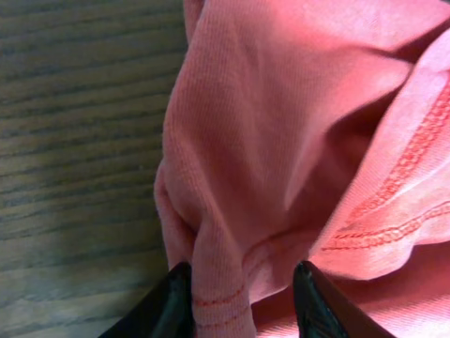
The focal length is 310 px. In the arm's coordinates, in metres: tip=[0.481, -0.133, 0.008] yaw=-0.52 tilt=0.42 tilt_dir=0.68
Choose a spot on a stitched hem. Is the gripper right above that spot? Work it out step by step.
Stitched hem: pixel (430, 131)
Going straight down, the gripper lands at: (241, 277)
Gap right in the picture ~ 0.057 m
Gap up in the picture ~ 0.046 m
Picture right, in the arm's axes = (cos(yaw), sin(yaw)) = (cos(-0.52), sin(-0.52)) = (0.868, -0.497)
Picture up, in the arm's axes = (-sin(yaw), cos(yaw)) = (0.497, 0.868)
Move = gap right * picture right + gap up * picture up = 0.057 * (0.868, -0.497) + 0.046 * (0.497, 0.868) = (0.072, 0.012) m
Target = tip + move = (0.481, -0.133) + (0.072, 0.012) = (0.553, -0.121) m
Distance to move = sqrt(0.072**2 + 0.012**2) = 0.073 m
Lined up (within 0.02 m)? 0.073 >= 0.02, so no
